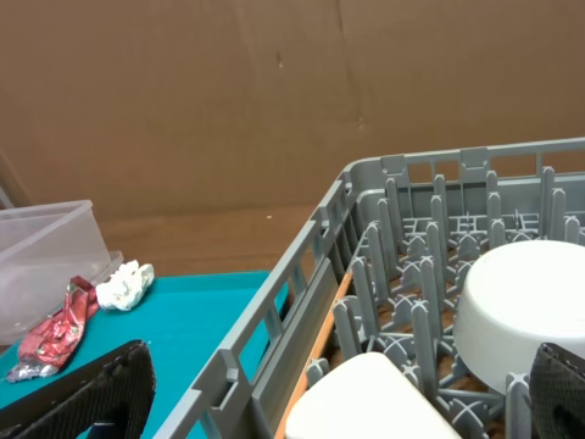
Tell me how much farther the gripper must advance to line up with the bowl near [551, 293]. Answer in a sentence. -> In the pointing direction, the distance still to close between the jaws and the bowl near [551, 293] is 0.117 metres.
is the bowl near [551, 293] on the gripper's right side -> Yes
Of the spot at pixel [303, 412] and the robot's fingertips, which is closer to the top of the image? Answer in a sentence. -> The robot's fingertips are nearer the top of the image than the spot at pixel [303, 412].
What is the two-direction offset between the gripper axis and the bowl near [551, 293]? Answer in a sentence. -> The alignment correction needed for the bowl near [551, 293] in the end effector's frame is 0.121 metres to the right and 0.063 metres down.
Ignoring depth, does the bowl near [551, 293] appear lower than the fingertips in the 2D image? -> No.
